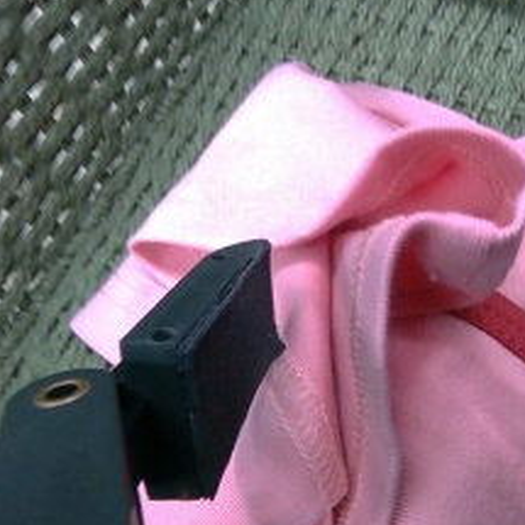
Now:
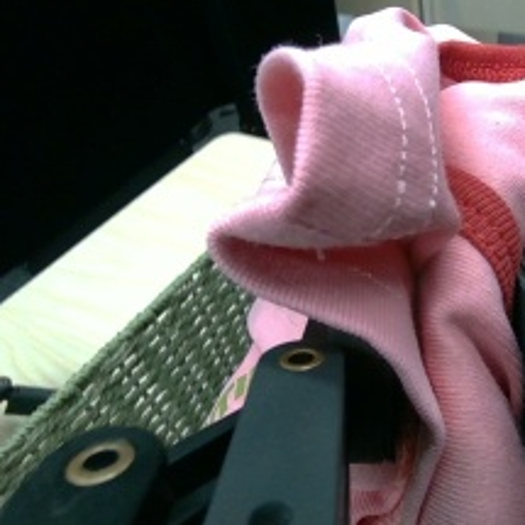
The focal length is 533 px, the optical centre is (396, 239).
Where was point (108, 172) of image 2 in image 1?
out of view
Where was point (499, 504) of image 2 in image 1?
out of view
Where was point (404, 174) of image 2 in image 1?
moved
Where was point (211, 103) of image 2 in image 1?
out of view
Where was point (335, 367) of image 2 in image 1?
on the gripper
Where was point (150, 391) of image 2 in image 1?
out of view
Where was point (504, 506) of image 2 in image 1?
out of view
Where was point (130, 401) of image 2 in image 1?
out of view
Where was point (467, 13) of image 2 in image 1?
out of view
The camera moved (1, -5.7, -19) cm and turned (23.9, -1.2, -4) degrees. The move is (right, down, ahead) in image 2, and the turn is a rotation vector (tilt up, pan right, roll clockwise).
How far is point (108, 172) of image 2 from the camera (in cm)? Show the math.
Match in image 1: out of view, so can't triangulate
Depth ≈ 108.1 cm
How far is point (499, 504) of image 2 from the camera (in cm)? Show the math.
Match in image 1: out of view, so can't triangulate
Depth ≈ 7.5 cm
